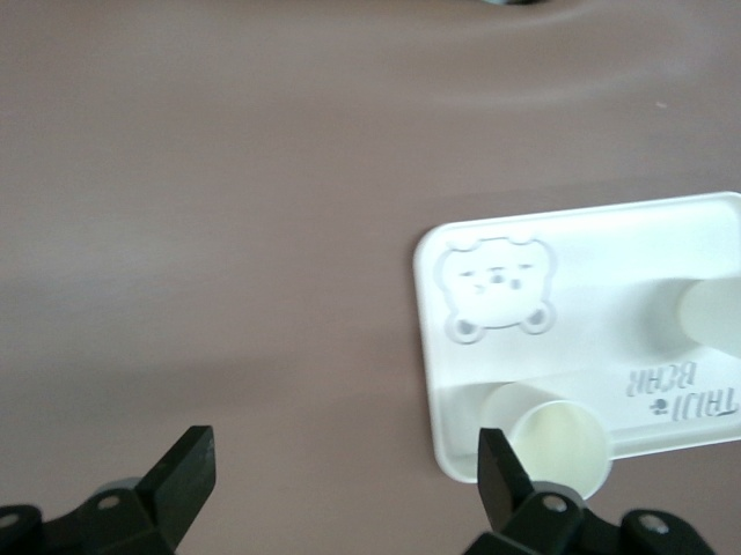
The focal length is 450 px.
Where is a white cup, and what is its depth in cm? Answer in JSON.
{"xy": [557, 436], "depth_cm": 36.8}
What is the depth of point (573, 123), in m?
0.382
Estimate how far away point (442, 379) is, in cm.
38.1
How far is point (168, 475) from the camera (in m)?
0.120
